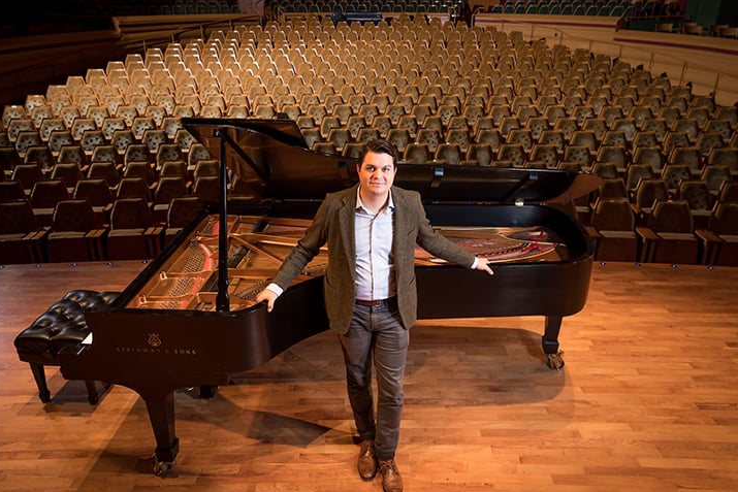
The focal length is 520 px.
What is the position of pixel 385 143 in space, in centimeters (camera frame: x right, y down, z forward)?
(5, -31, 155)

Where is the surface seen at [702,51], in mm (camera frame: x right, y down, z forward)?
(5052, -2956, 7757)

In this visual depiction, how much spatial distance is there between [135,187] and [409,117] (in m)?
2.93

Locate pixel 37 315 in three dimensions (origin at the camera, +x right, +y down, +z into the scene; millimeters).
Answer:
(-1887, 394, 2952)

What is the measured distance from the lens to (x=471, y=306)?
212cm

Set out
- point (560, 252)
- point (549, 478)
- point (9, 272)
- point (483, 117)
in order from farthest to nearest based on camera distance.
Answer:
point (483, 117) > point (9, 272) > point (560, 252) > point (549, 478)

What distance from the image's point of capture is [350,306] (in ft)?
5.44

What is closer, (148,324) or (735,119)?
(148,324)

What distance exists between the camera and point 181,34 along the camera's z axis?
1206cm

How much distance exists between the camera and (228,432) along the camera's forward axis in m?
2.17

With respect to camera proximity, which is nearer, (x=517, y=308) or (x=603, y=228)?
(x=517, y=308)

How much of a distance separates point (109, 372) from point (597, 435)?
190cm

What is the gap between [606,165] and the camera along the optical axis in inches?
170

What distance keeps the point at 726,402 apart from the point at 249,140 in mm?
2440

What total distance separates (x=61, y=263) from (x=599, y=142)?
4938mm

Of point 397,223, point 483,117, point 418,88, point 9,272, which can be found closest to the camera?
point 397,223

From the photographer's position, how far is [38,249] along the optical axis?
3.58 m

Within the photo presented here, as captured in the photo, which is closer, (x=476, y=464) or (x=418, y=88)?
(x=476, y=464)

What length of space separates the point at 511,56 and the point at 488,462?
8.25 meters

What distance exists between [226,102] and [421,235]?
5242 mm

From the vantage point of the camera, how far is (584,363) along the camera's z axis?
8.52 feet

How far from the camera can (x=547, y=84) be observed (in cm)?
700

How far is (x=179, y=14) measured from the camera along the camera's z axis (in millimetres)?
12322
